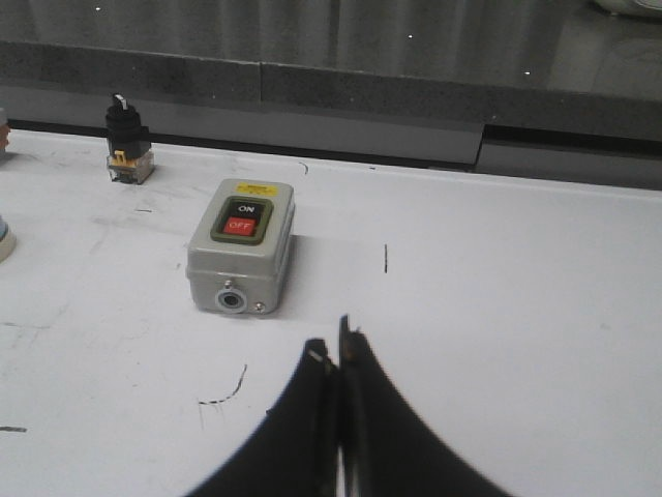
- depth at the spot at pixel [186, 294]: 35 centimeters
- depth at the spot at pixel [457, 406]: 29 centimeters
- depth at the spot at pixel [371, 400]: 8 centimeters
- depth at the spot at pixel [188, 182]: 48 centimeters
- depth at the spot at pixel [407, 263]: 40 centimeters
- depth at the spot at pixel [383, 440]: 7 centimeters
